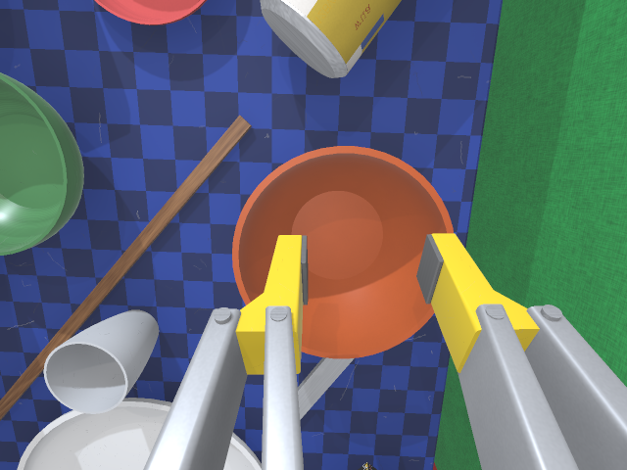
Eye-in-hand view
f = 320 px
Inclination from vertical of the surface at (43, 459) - 63°
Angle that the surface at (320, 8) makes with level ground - 10°
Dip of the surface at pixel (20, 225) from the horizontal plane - 47°
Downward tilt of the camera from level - 76°
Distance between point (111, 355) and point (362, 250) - 6.0 inches
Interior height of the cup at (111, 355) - 1.9 inches
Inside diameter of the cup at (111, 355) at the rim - 1.7 inches
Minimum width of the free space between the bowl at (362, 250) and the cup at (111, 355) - 3.0 inches
